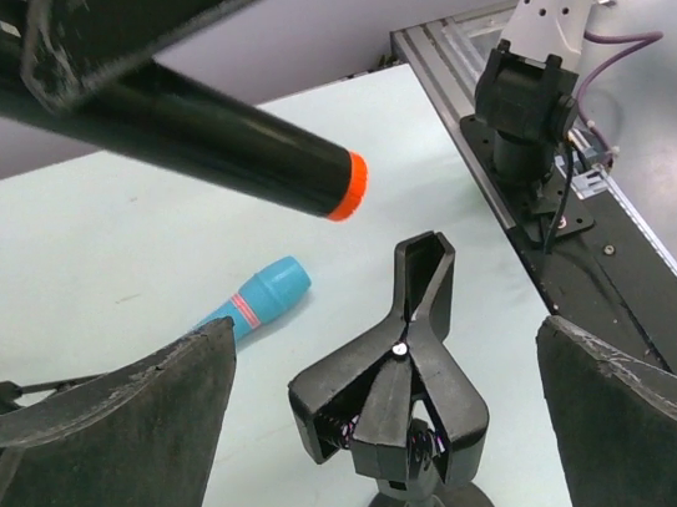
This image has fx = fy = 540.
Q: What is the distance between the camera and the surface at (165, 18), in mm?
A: I'd say 163 millimeters.
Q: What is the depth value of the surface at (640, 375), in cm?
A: About 9.3 centimeters.
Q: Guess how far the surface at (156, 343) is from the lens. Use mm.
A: Roughly 533 millimeters from the viewpoint.
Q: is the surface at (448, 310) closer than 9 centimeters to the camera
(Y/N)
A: N.
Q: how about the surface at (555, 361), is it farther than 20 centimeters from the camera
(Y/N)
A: N.
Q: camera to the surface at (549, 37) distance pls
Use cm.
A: Roughly 43.2 centimeters.
